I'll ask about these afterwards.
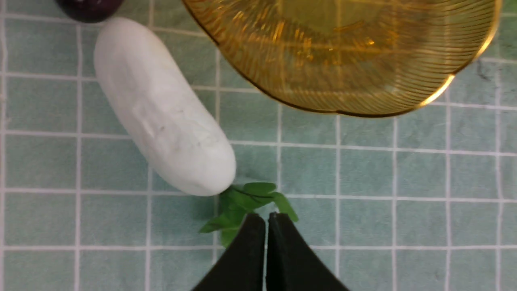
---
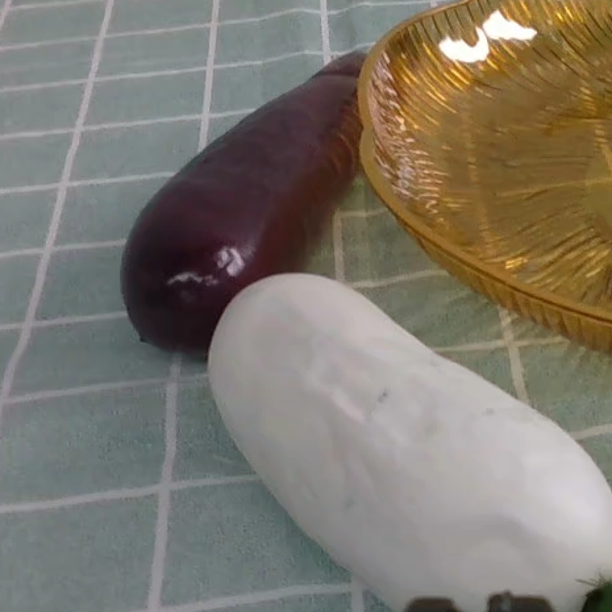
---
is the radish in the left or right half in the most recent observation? Right
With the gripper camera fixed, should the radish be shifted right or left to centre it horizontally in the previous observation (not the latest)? Right
